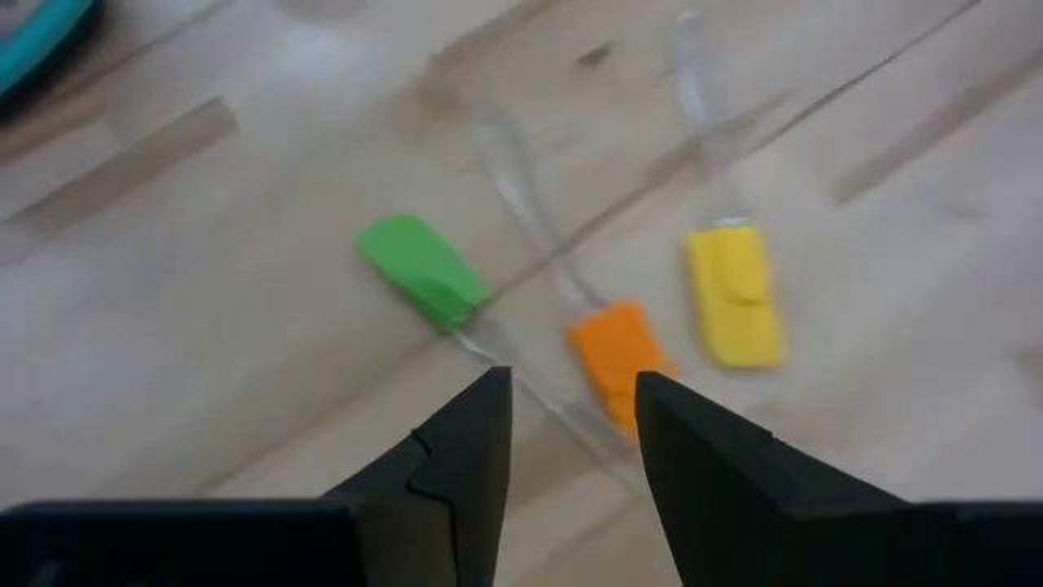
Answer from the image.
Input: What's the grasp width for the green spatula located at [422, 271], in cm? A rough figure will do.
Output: 3 centimetres
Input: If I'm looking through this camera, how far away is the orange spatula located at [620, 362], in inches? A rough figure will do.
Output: 10 inches
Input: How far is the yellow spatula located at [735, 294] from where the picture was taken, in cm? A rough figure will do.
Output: 25 centimetres
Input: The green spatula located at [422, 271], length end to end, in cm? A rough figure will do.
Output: 7 centimetres
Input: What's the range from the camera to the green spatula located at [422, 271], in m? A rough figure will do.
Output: 0.26 metres
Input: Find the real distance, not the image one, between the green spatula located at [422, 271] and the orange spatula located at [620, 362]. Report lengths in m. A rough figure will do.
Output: 0.10 metres
